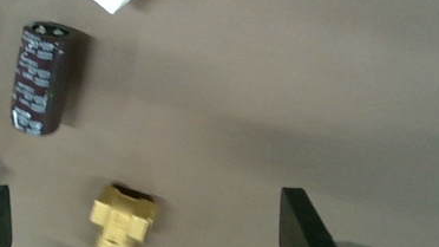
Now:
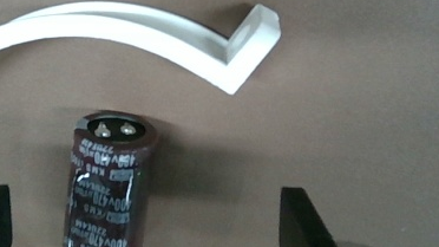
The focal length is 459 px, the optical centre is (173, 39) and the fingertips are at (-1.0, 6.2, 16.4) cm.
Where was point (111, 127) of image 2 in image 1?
[47, 29]
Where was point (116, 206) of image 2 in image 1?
[40, 74]
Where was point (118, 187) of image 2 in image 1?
[42, 63]
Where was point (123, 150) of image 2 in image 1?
[47, 40]
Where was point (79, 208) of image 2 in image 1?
[20, 74]
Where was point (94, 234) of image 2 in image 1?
[28, 92]
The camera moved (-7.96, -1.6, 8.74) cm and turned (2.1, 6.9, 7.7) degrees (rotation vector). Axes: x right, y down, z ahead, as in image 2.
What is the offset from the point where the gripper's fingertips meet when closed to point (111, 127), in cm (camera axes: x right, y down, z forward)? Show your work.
In image 1: (47, 29)
Lens distortion: small
Without the rotation = (47, 29) rotated by (-2.1, -6.9, -7.7) degrees = (-14, 67)
Shift in x = -14 - 111 = -125 px
Pixels from centre = -14 - 173 = -187 px
Depth = (focal length · move right - pixels from centre · move ahead) / shift = (459 · (-7.96) - (-187) · 8.74) / (-125) = (-3653.64 - (-1634.38)) / (-125) = -2019.26 / (-125) = 16.2 cm
Right of the camera = (x - centre x) · depth / focal length = (111 - 173) · 16.2 / 459 = -2.2 cm
Down from the camera = (y - centre y) · depth / focal length = (127 - 39) · 16.2 / 459 = 3.1 cm
Offset = (right, down, depth) - fingertips = (-2.2, 3.1, 16.2) - (-1.0, 6.2, 16.4) = (-1.2, -3.1, -0.2) cm
Between the fingers? no
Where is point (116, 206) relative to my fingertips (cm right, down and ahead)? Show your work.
In image 1: (40, 74)
Lens distortion: small
Without the rotation = (40, 74) rotated by (-2.1, -6.9, -7.7) degrees = (-15, 115)
Shift in x = -15 - 116 = -131 px
Pixels from centre = -15 - 173 = -188 px
Depth = (focal length · move right - pixels from centre · move ahead) / shift = (459 · (-7.96) - (-188) · 8.74) / (-131) = (-3653.64 - (-1643.12)) / (-131) = -2010.52 / (-131) = 15.3 cm
Right of the camera = (x - centre x) · depth / focal length = (116 - 173) · 15.3 / 459 = -1.9 cm
Down from the camera = (y - centre y) · depth / focal length = (206 - 39) · 15.3 / 459 = 5.6 cm
Offset = (right, down, depth) - fingertips = (-1.9, 5.6, 15.3) - (-1.0, 6.2, 16.4) = (-0.9, -0.6, -1.1) cm
Between the fingers? yes
